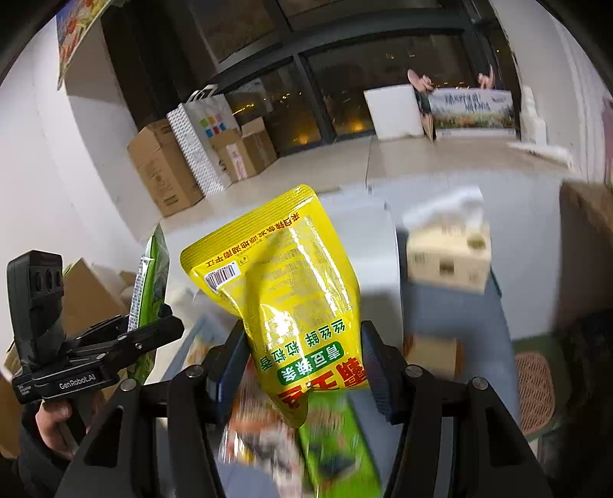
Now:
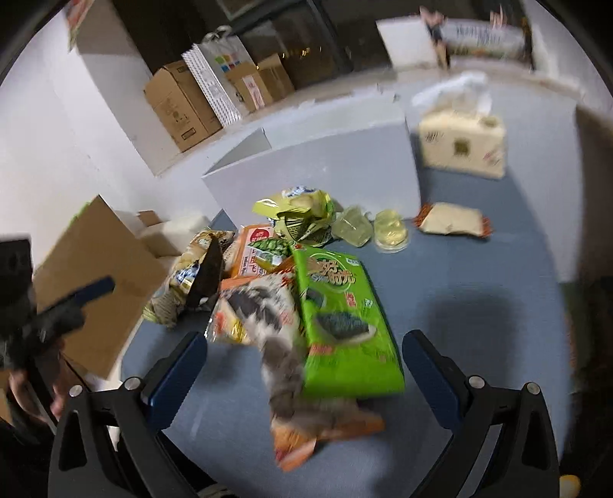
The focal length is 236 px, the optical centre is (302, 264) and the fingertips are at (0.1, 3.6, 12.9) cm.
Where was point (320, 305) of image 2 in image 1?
[319, 453]
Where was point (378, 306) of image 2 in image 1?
[363, 438]
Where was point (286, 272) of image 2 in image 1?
[289, 427]
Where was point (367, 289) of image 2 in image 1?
[354, 425]
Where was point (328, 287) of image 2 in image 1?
[324, 436]
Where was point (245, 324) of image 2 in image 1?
[259, 460]
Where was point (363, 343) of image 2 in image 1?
[352, 474]
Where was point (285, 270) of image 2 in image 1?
[288, 425]
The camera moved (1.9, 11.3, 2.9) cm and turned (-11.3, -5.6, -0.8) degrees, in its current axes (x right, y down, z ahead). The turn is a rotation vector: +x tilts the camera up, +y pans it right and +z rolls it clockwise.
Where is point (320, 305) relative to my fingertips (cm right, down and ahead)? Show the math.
In image 1: (319, 453)
Lens distortion: too large to triangulate
Estimated depth ~ 16.4 cm
Right of the camera = (x - centre x) * depth / focal length = (320 - 302) * 16.4 / 236 = 1.3 cm
Down from the camera = (y - centre y) * depth / focal length = (305 - 264) * 16.4 / 236 = 2.8 cm
Offset = (right, down, depth) - fingertips = (1.3, 2.8, 16.4) - (0.1, 3.6, 12.9) = (1.2, -0.8, 3.5) cm
If I closed now, would that point be between the fingertips? no
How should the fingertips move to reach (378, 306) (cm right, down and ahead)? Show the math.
In image 1: (363, 438)
Lens distortion: too large to triangulate
Estimated depth ~ 20.1 cm
Right of the camera ~ 6.9 cm
Down from the camera ~ 3.7 cm
Offset = (right, down, depth) - fingertips = (6.9, 3.7, 20.1) - (0.1, 3.6, 12.9) = (6.8, 0.1, 7.2) cm
If I closed now, would that point be between the fingertips? no
